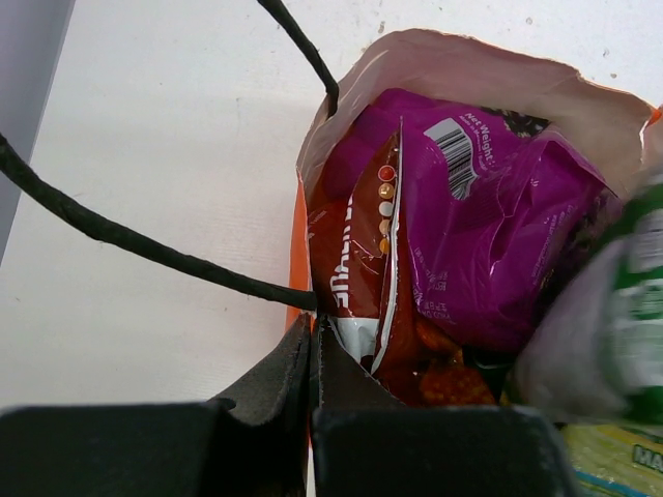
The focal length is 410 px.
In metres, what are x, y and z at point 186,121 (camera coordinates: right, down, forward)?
(-0.143, -0.123, 0.380)

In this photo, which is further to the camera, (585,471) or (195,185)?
(195,185)

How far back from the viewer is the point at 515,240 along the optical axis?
149 millimetres

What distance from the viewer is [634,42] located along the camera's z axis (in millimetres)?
435

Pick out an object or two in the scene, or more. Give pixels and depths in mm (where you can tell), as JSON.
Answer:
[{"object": "blurred green-and-white packet", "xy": [632, 300], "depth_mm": 108}, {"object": "dark cord handle", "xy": [155, 249]}, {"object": "purple packet", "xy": [487, 228], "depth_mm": 150}]

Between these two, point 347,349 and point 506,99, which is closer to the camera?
point 347,349

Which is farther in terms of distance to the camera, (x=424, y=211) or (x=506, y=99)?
(x=506, y=99)

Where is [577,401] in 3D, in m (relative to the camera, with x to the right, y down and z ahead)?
(0.072, 0.045, 0.120)

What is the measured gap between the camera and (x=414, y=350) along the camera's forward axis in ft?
0.470

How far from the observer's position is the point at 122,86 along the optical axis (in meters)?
0.380

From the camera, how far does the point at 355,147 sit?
0.175 m

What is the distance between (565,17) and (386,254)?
1.490ft

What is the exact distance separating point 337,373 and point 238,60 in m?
0.384

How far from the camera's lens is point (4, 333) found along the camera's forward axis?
0.341 metres

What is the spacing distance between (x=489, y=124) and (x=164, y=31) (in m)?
0.355

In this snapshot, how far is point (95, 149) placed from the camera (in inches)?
14.55

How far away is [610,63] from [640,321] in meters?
0.447

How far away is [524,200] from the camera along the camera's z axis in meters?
0.152
